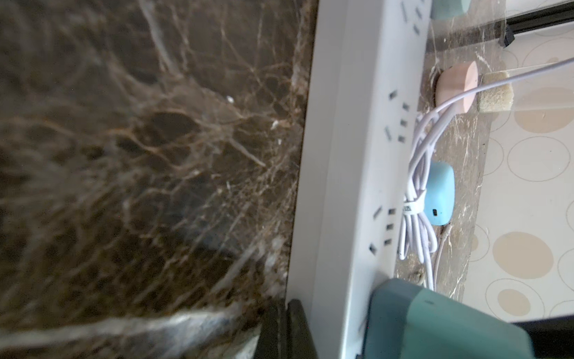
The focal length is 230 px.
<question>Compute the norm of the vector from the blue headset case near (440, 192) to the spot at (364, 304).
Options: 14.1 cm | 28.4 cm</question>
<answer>14.1 cm</answer>
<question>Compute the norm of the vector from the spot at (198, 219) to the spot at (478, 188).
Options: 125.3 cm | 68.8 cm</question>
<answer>68.8 cm</answer>
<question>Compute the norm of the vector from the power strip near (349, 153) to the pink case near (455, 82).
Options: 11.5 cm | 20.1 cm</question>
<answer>20.1 cm</answer>
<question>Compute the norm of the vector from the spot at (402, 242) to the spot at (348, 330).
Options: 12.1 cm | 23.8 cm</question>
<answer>12.1 cm</answer>
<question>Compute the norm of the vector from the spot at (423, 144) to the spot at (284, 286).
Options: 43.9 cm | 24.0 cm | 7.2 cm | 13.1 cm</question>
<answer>13.1 cm</answer>
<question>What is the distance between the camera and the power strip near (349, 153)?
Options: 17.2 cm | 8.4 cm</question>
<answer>8.4 cm</answer>
